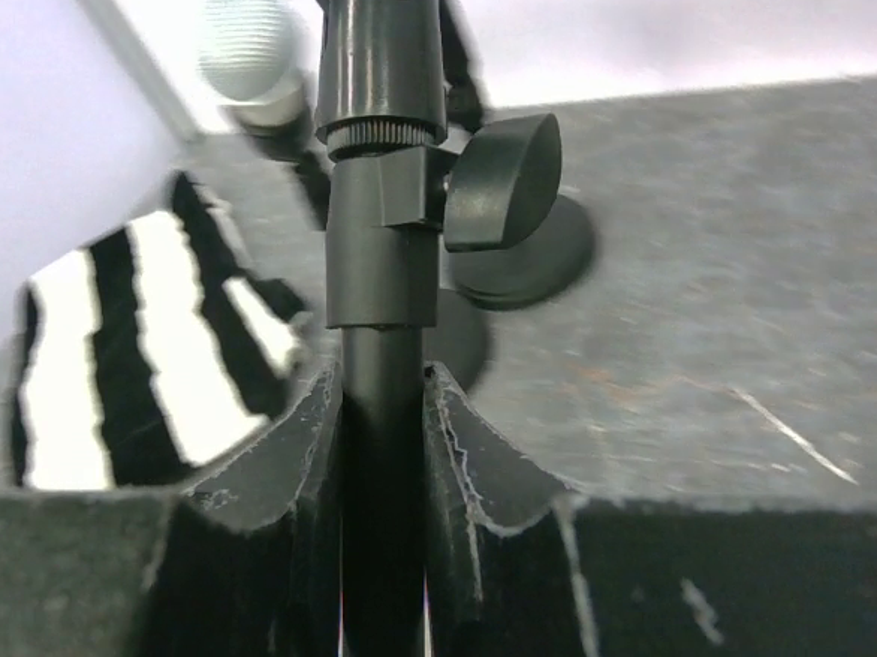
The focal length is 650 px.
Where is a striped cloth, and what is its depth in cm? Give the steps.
Position in the image: (163, 349)
Edge pixels: (9, 448), (255, 275)
Size in pixels = √((255 − 9)² + (448 − 275)²) = 301 px
Physical size ≈ 23.9 cm
Distance = focal length × physical size / size in pixels = 650 × 23.9 / 301 = 51.6 cm
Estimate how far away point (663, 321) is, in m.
0.391
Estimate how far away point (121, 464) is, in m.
0.448
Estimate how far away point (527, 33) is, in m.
0.601
